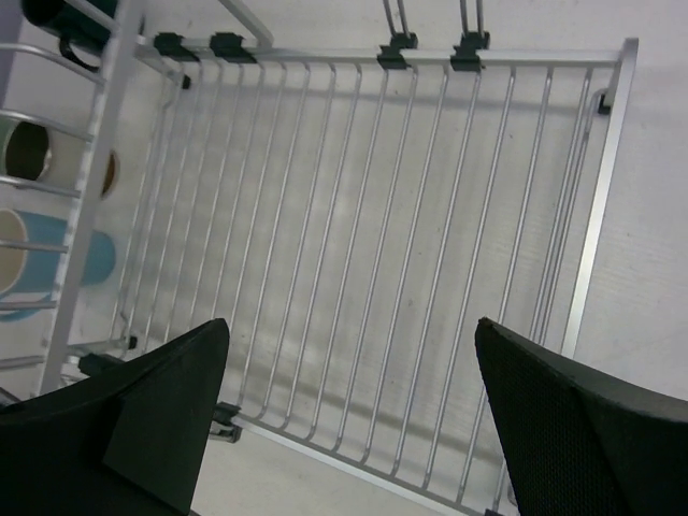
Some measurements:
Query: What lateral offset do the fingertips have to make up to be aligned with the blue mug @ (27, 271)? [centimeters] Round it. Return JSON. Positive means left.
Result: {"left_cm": 31}
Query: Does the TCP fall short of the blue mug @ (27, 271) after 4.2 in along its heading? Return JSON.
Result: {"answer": true}
